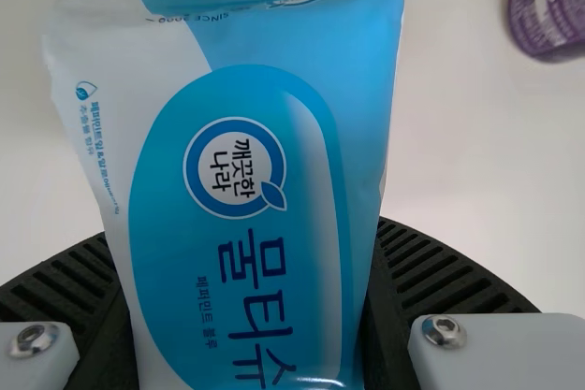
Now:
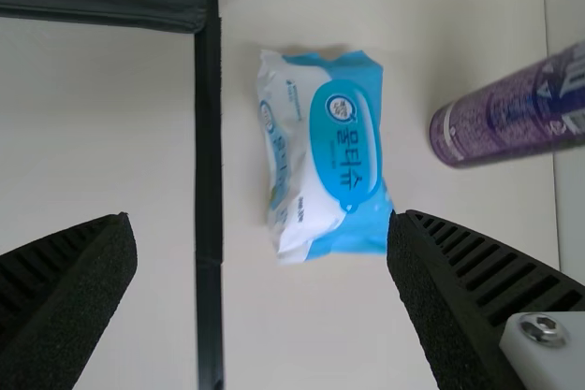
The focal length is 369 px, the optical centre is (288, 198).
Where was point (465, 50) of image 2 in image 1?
out of view
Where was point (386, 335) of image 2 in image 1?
hidden
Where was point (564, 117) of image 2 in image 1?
out of view
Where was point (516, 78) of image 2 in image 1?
out of view
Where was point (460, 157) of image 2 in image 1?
[560, 40]
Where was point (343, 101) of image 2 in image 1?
moved
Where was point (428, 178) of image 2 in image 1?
[499, 79]
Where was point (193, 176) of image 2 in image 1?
hidden
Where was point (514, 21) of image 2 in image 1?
out of view
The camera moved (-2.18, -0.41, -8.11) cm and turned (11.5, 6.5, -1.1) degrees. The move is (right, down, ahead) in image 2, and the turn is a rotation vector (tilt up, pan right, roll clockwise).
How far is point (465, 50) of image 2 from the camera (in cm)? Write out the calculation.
In image 1: out of view, so can't triangulate
Estimated depth ≈ 32.2 cm
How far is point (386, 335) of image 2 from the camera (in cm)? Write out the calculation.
In image 1: hidden, so can't triangulate
Estimated depth ≈ 28.7 cm
